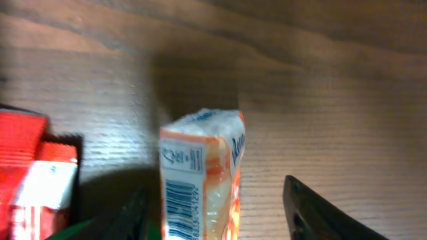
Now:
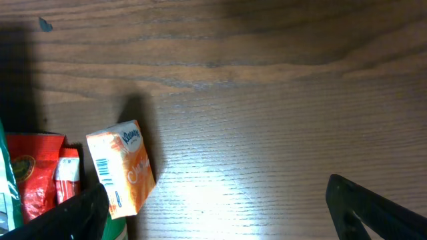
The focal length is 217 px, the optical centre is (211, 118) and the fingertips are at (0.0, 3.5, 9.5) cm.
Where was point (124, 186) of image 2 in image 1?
out of view
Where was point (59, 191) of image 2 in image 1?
[20, 227]
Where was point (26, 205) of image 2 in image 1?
out of view
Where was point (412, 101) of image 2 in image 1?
out of view
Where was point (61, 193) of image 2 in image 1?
[22, 232]
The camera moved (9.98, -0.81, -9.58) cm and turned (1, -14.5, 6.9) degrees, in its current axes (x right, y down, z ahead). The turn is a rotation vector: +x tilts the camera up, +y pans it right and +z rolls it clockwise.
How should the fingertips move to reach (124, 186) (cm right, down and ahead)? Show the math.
Match in image 1: out of view, so can't triangulate
Depth by eye ≈ 17.5 cm
Right of the camera = (x - centre x) × depth / focal length = (124 - 211) × 17.5 / 217 = -7.0 cm
Down from the camera = (y - centre y) × depth / focal length = (186 - 118) × 17.5 / 217 = 5.5 cm
Offset = (right, down, depth) - fingertips = (-7.0, 5.5, 17.5) - (0.0, 3.5, 9.5) = (-7.0, 2.0, 8.0) cm
Between the fingers? no
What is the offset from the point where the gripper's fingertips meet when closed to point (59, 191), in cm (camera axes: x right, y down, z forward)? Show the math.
Match in image 1: (20, 227)
Lens distortion: small
Without the rotation = (20, 227) rotated by (-1, 14.5, -6.9) degrees = (112, 231)
Shift in x = 112 - 59 = 53 px
Pixels from centre = 112 - 211 = -99 px
Depth = (focal length × move right - pixels from centre × move ahead) / shift = (217 × 9.98 - (-99) × (-9.58)) / 53 = (2165.66 - 948.42) / 53 = 1217.24 / 53 = 23.0 cm
Right of the camera ≈ -16.3 cm
Down from the camera ≈ 7.7 cm
Offset = (right, down, depth) - fingertips = (-16.3, 7.7, 23.0) - (0.0, 3.5, 9.5) = (-16.3, 4.2, 13.5) cm
Between the fingers? no
